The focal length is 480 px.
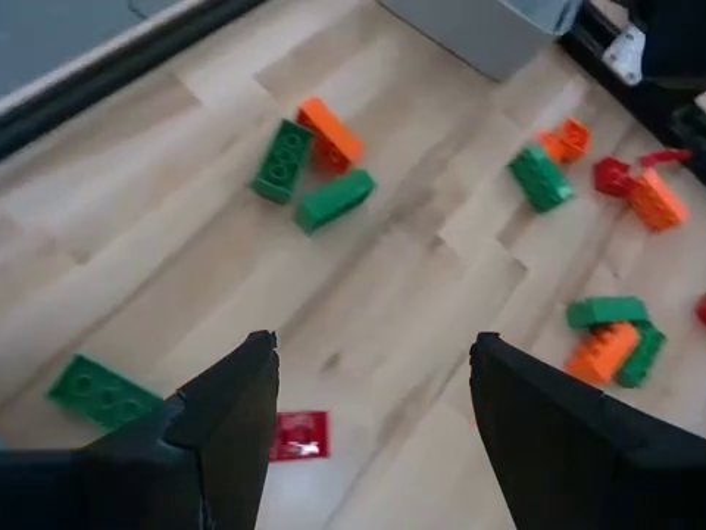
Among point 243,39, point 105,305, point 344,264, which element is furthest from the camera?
point 243,39

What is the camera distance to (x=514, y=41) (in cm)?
47.1

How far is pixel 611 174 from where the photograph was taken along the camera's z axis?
51.5 centimetres

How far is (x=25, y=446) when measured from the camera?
28.5 centimetres

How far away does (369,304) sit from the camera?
395mm

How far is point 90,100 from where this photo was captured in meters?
0.364

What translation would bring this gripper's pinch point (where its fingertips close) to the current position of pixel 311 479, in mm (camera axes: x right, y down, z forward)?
(-35, 132, 226)

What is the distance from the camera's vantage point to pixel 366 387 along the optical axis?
371 millimetres

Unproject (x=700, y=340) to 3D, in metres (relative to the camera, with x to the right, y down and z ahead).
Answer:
(0.361, 0.079, 0.505)

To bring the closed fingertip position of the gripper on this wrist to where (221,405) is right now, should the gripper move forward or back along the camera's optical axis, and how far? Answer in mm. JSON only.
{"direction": "back", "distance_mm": 40}

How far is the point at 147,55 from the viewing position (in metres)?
0.386

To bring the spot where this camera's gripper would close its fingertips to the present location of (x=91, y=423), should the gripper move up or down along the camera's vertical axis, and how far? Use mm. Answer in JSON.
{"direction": "down", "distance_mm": 83}

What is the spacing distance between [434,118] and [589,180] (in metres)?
0.188

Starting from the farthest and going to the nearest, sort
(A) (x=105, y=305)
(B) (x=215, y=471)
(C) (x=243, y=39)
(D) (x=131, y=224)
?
(C) (x=243, y=39) > (D) (x=131, y=224) > (A) (x=105, y=305) > (B) (x=215, y=471)

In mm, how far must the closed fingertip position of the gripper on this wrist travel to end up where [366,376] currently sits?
273

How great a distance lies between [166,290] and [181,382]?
0.067 metres

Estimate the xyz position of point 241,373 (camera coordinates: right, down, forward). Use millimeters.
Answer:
(-19, 19, 81)

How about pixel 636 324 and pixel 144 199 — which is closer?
pixel 144 199

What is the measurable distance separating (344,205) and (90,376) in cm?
21.7

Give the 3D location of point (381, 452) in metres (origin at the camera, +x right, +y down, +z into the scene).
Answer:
(0.021, 0.142, 0.359)

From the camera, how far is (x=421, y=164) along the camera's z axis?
458 millimetres

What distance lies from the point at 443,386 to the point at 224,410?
34.6 cm

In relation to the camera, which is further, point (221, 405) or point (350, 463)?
point (350, 463)

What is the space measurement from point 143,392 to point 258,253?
0.133m

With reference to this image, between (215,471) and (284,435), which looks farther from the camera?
(284,435)

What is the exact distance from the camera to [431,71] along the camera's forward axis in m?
0.501

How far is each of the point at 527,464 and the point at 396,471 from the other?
0.302 m
